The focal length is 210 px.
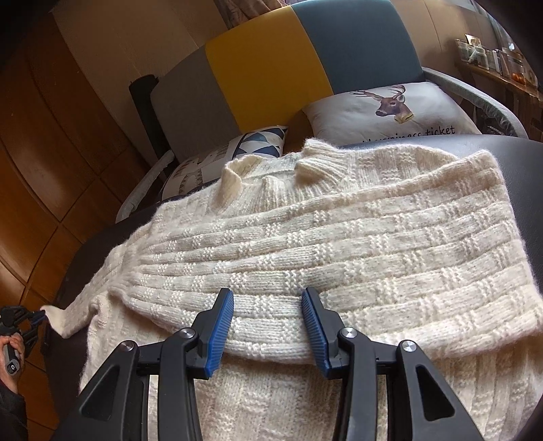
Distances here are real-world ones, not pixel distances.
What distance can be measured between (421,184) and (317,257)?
0.10 meters

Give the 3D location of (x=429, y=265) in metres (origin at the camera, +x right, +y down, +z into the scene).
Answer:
(0.095, 0.017, 0.095)

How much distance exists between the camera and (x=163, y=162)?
0.84 m

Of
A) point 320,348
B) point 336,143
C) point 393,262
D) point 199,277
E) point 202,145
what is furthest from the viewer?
point 202,145

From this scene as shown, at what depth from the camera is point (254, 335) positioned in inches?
4.32

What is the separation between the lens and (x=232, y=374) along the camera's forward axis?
10.8cm

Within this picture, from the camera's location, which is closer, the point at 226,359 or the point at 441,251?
the point at 441,251

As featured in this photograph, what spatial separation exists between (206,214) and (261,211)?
74 mm

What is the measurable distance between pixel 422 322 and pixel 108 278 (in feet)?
1.20

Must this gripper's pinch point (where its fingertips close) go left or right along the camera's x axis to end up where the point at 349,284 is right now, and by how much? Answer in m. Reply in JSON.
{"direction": "right", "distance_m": 0.046}

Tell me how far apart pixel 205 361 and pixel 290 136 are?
74.1 centimetres

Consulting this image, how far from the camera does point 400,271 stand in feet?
0.33

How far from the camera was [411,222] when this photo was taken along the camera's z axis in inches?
4.52

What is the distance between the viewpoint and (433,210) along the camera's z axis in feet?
0.36

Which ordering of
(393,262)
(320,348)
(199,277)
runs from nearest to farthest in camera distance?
1. (320,348)
2. (393,262)
3. (199,277)

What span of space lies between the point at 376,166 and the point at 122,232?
0.52 meters

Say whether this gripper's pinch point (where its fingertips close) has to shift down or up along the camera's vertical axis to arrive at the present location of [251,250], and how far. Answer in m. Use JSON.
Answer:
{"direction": "up", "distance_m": 0.026}

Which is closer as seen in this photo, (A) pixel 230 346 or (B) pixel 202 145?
(A) pixel 230 346

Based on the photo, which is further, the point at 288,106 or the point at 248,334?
the point at 288,106

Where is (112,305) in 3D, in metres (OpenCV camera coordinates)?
(-0.192, 0.086, 0.198)

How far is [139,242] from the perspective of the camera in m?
0.27

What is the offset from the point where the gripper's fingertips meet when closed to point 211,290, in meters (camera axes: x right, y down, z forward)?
(-0.041, 0.002, 0.015)

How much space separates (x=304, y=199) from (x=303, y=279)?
8.2cm

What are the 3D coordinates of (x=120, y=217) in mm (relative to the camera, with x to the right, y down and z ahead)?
(-536, -70, 629)

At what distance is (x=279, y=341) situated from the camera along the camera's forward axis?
10.2cm

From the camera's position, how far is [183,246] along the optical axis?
195mm

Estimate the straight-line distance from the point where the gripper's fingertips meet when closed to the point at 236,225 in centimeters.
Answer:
7.2
